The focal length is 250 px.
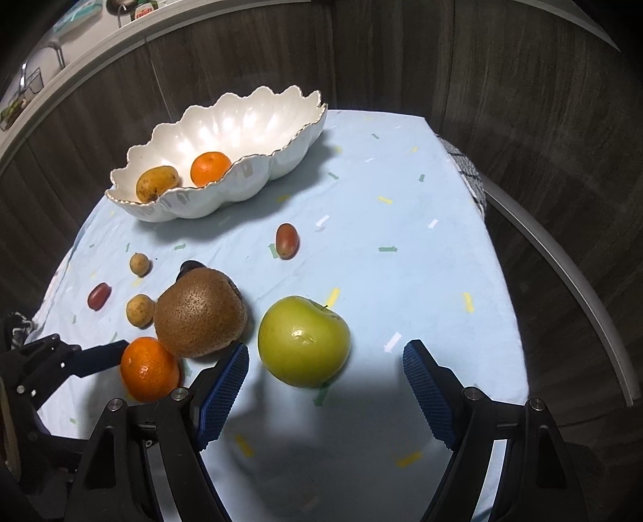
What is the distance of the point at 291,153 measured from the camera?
193 mm

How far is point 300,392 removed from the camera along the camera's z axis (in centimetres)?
13.2

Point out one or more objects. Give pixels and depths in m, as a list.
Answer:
- scalloped white bowl (281, 161): 0.194 m
- green apple (304, 340): 0.108 m
- yellowish fruit (157, 184): 0.217 m

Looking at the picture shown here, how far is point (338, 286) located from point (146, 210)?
178mm

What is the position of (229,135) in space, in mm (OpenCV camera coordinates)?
(-148, -216, 318)

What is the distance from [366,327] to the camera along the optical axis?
5.93 inches

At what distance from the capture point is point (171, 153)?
0.292 meters

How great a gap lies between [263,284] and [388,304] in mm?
90

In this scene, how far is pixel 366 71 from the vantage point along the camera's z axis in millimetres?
409

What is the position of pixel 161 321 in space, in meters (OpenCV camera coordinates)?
(-0.095, 0.027, 0.119)

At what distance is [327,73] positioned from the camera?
1.656ft

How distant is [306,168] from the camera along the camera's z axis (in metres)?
0.260

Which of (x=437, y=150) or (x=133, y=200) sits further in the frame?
(x=437, y=150)

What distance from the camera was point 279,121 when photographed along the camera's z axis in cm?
30.1

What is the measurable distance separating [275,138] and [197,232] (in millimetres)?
178

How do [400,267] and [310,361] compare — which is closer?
[310,361]

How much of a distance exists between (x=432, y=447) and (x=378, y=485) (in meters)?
0.036
